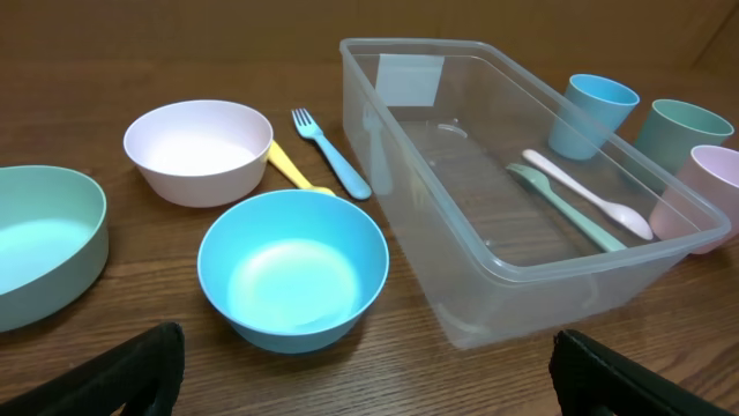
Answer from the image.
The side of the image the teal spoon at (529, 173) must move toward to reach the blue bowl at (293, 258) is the left.
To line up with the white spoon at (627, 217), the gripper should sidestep right.
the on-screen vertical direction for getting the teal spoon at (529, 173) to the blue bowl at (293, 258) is down
